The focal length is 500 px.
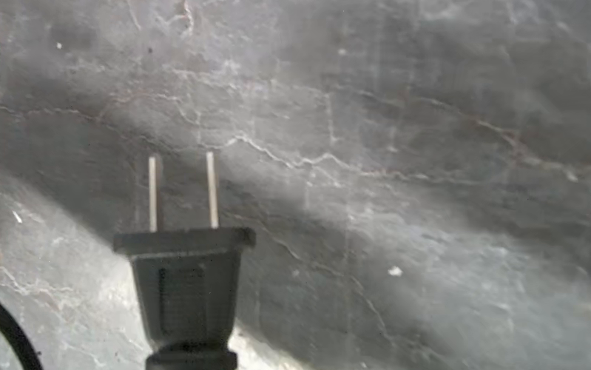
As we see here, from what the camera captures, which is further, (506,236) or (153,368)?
(506,236)

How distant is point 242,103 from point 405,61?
4.8cm

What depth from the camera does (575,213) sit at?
132mm

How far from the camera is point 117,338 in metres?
0.186

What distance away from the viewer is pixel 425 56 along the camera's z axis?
135 mm

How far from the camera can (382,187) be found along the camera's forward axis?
14.5 cm

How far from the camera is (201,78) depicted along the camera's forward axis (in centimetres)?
15.6

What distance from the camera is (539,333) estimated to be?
0.457ft

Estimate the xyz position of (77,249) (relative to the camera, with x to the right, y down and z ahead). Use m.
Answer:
(-0.086, 0.024, 0.186)

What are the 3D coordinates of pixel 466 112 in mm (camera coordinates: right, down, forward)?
(41, -18, 135)

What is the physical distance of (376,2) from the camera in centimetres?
13.6

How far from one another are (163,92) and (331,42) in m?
0.058

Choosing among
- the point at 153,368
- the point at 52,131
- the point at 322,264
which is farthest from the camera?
the point at 52,131

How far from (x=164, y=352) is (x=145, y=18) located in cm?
10.9

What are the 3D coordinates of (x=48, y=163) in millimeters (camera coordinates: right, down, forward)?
(-99, -8, 184)

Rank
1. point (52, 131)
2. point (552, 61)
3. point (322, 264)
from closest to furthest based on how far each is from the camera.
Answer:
1. point (552, 61)
2. point (322, 264)
3. point (52, 131)

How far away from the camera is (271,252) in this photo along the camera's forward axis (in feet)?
0.521

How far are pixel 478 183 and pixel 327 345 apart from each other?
0.202 feet

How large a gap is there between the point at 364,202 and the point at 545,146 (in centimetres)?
4.4

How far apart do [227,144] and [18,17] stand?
104 millimetres

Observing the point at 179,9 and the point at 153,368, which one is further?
the point at 179,9

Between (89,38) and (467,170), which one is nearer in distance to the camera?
(467,170)

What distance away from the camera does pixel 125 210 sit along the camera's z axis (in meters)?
0.175
